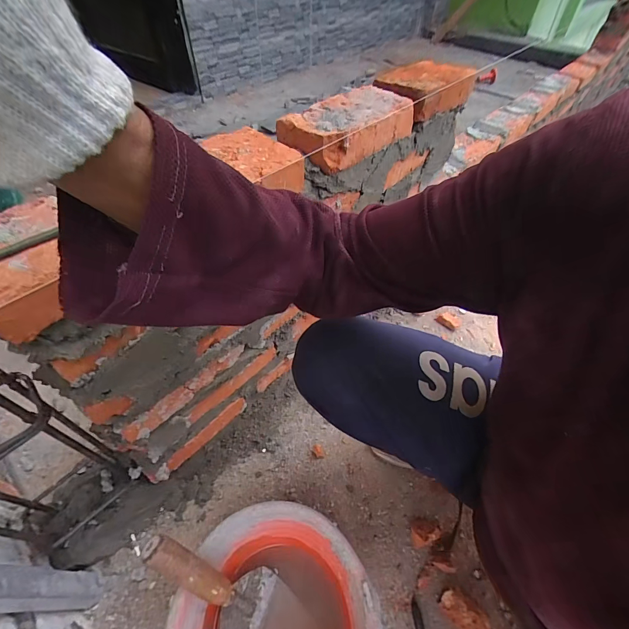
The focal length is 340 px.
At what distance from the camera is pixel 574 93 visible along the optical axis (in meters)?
1.300

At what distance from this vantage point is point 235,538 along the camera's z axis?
45.1cm

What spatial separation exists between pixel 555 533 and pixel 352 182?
0.436 m

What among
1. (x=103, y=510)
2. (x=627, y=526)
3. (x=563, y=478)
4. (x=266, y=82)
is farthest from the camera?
(x=266, y=82)

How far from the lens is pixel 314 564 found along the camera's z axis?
1.613 feet

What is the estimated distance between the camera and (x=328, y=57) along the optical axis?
78.89 inches

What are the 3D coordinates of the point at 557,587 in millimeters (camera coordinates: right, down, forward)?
(161, 180, 222)

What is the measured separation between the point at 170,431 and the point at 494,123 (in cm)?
114.6

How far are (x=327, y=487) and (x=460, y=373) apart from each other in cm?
36.0

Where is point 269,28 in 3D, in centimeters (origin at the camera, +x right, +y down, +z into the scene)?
(-23.0, -144.8, 169.9)

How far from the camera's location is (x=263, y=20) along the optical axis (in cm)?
162.6

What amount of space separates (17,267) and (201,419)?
14.35 inches

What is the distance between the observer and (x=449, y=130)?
62.8cm

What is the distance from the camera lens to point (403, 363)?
0.372m

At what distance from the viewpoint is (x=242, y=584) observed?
45.4cm

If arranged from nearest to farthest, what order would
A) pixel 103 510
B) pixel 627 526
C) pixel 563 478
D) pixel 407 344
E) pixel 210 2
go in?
pixel 627 526, pixel 563 478, pixel 407 344, pixel 103 510, pixel 210 2

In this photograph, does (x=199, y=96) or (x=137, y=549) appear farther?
(x=199, y=96)

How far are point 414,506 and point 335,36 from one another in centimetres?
237.5

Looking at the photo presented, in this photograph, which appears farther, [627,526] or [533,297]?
[533,297]

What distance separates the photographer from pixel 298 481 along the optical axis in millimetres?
615

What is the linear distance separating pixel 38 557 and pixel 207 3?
1.855m

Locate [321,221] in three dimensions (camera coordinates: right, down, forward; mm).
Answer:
(6, -75, 270)
